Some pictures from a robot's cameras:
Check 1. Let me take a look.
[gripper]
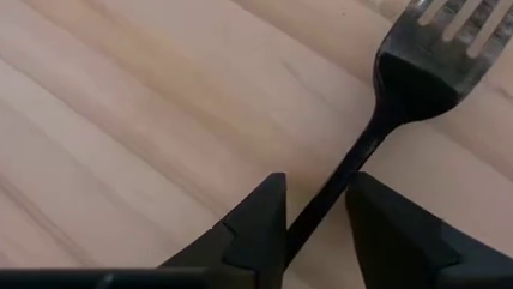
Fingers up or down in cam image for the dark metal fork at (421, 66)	up
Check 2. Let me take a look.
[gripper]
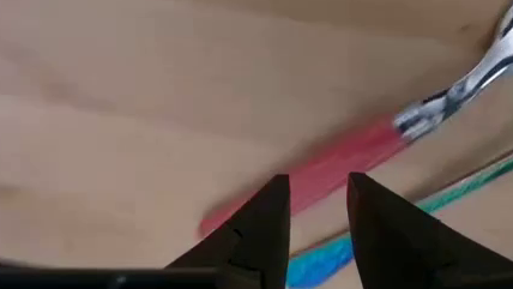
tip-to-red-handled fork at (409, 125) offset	right 3 centimetres / up 1 centimetre / forward 2 centimetres
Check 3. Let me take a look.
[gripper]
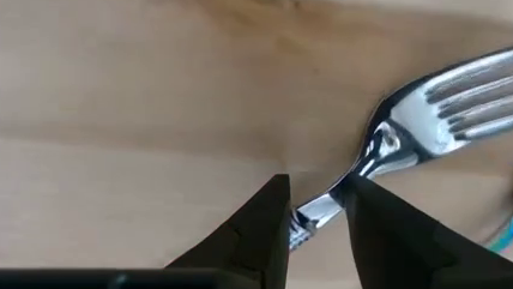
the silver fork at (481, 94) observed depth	10 centimetres
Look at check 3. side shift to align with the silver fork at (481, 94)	right 4 centimetres
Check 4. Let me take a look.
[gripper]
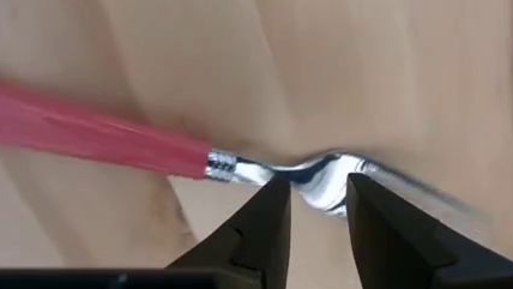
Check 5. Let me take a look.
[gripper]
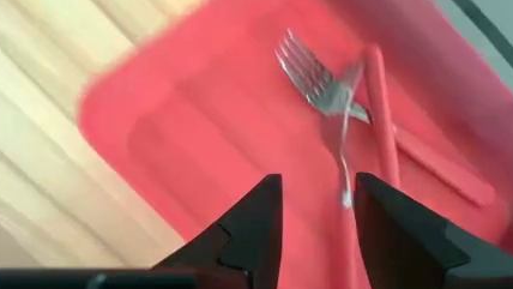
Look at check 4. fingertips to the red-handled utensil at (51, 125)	8 centimetres
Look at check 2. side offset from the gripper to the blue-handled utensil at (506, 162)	right 6 centimetres
